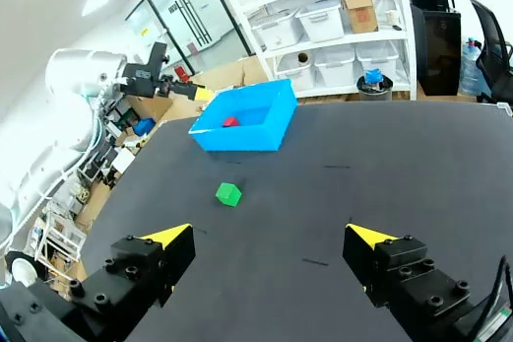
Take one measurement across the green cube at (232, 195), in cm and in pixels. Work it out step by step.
True size ≈ 4.3 cm
Edge pixels: (218, 189), (240, 199)
Apparent size = √((240 − 218)² + (199 − 189)²) = 24 px
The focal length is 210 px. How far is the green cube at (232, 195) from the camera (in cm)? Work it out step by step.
Distance from the camera = focal length × true size ÷ apparent size = 210 × 4.3 ÷ 24 = 37.6 cm
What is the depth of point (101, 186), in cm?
264.3
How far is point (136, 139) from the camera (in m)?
2.845
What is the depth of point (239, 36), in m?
3.199
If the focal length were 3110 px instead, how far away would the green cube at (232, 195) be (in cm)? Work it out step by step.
Distance from the camera = focal length × true size ÷ apparent size = 3110 × 4.3 ÷ 24 = 557.2 cm
